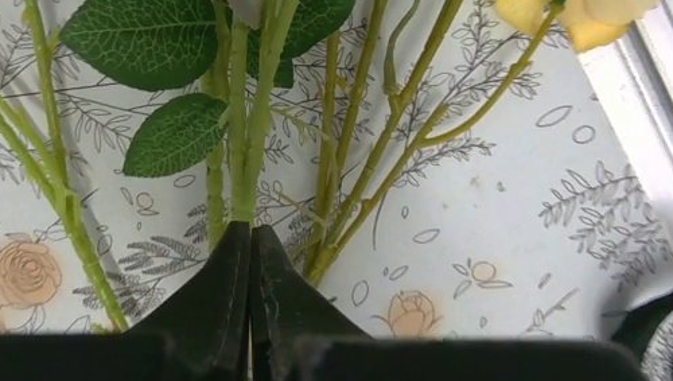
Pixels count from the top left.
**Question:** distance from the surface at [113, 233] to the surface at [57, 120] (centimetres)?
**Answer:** approx. 4.5 cm

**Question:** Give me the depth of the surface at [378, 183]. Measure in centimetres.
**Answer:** approx. 20.0 cm

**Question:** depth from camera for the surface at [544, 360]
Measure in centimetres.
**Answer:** approx. 3.5 cm

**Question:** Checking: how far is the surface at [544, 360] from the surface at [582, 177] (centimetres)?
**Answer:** approx. 17.9 cm

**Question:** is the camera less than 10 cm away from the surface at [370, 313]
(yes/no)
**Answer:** no

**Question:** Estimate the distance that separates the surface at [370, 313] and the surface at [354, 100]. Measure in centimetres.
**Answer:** approx. 7.7 cm

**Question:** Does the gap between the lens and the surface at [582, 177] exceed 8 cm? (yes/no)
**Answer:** yes

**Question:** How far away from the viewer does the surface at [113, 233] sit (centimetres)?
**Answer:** approx. 20.2 cm

